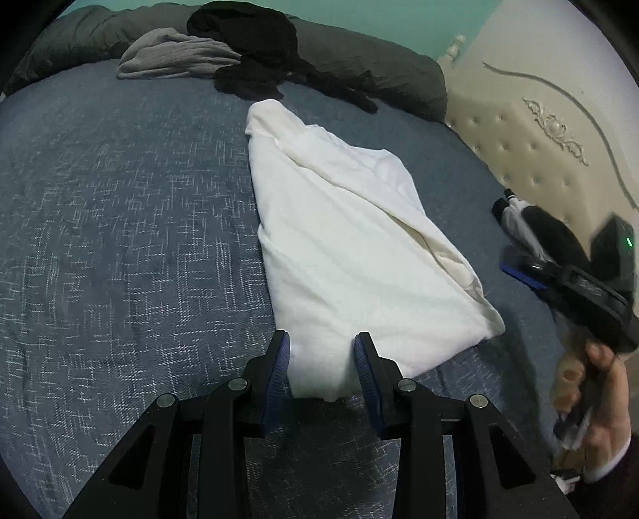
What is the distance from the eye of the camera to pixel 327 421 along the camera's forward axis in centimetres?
14.3

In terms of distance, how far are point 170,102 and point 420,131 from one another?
745 millimetres

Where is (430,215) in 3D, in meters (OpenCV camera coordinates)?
(0.168, -0.084, 0.338)

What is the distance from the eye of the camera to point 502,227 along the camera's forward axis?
498 mm

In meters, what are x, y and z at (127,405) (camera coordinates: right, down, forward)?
(-0.111, 0.078, 0.095)

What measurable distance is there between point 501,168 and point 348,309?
106.5cm

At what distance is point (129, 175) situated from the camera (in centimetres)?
16.7

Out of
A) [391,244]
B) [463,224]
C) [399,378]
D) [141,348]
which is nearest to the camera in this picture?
[399,378]

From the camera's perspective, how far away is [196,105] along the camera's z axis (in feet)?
0.910

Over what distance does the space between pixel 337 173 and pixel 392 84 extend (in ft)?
2.600

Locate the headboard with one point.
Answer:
(531, 131)

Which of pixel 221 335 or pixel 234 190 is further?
pixel 234 190

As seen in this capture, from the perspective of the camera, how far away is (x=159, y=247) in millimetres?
151

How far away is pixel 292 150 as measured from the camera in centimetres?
24.4

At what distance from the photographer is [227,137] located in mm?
254

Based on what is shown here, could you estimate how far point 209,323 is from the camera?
14.6 centimetres

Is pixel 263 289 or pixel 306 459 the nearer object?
pixel 306 459

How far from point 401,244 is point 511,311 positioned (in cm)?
27.7
